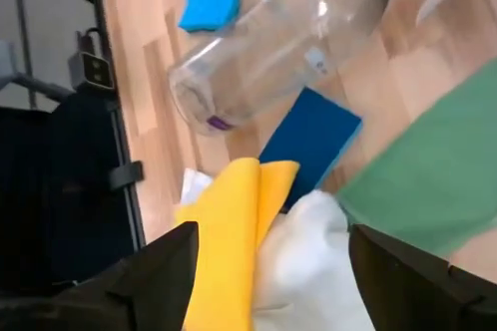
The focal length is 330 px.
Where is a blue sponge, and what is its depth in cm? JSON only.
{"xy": [317, 130], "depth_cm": 29.8}
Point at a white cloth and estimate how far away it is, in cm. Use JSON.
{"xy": [313, 324], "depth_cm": 25.8}
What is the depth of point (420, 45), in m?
0.276
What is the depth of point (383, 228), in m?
0.283
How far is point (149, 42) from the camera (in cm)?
41.7
